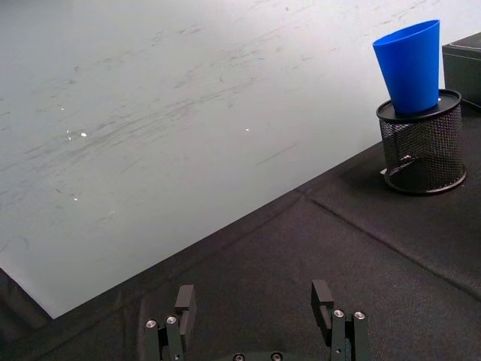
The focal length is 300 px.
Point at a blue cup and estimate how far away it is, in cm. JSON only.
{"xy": [408, 52], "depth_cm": 29.0}
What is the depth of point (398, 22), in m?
0.72
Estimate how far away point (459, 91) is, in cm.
50.6
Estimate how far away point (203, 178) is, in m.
0.69
